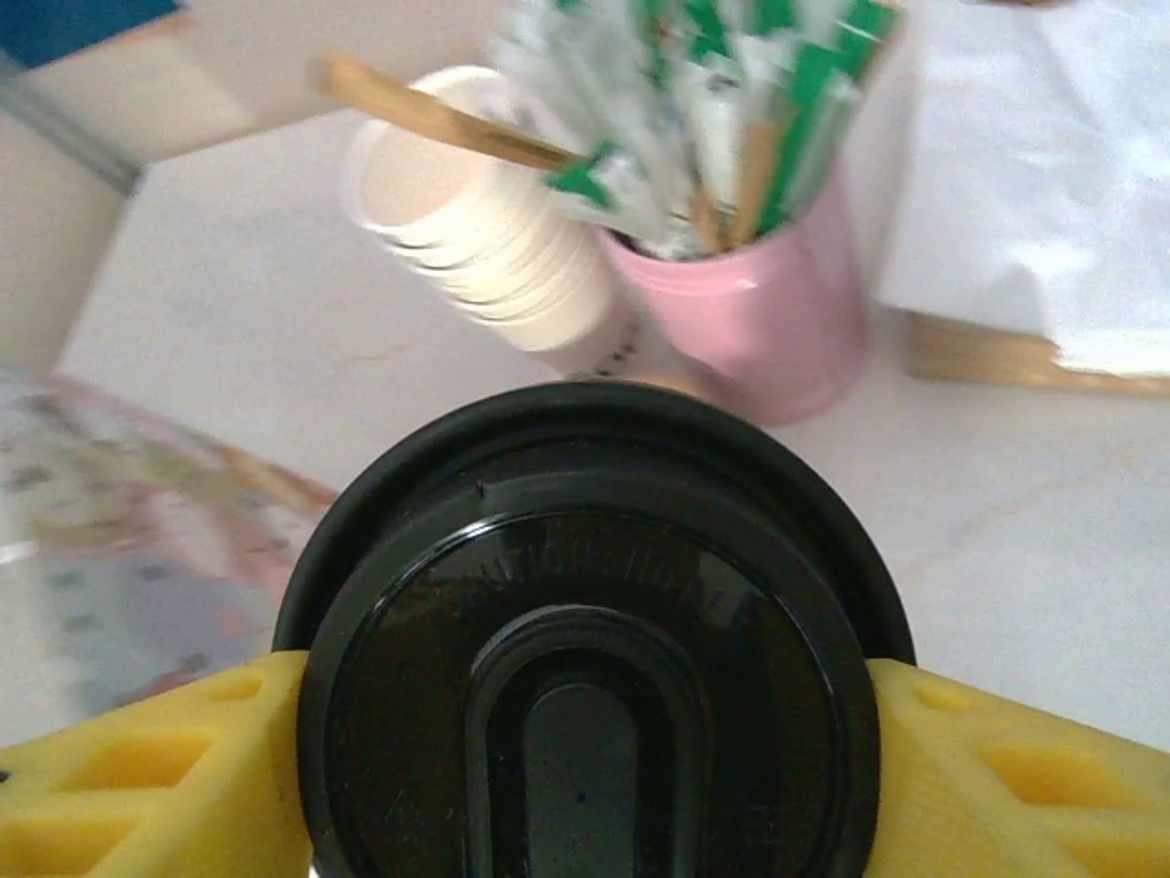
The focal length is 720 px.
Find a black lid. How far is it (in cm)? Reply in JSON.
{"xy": [591, 613], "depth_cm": 7.7}
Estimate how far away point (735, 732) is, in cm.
7.9
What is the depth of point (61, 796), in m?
0.060
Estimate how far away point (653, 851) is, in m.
0.076
